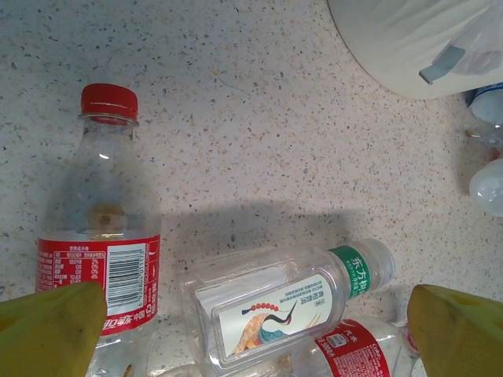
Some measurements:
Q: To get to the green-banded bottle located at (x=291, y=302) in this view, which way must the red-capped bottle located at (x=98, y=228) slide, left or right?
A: Right.
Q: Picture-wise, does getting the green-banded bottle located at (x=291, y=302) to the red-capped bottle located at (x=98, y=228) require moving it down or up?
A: Up.
